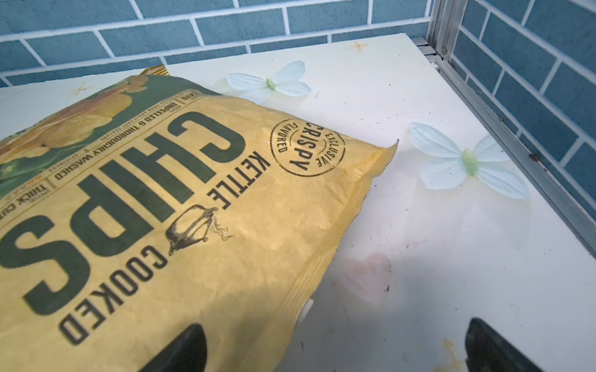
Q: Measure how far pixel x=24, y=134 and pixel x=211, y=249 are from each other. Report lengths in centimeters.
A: 17.2 cm
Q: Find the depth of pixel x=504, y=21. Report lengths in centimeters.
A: 28.5 cm
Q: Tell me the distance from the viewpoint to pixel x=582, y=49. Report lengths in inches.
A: 8.0 in
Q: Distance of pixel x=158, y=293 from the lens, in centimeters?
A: 11.7 cm
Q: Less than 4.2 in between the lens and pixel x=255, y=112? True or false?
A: false
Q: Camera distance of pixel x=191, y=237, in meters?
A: 0.130 m
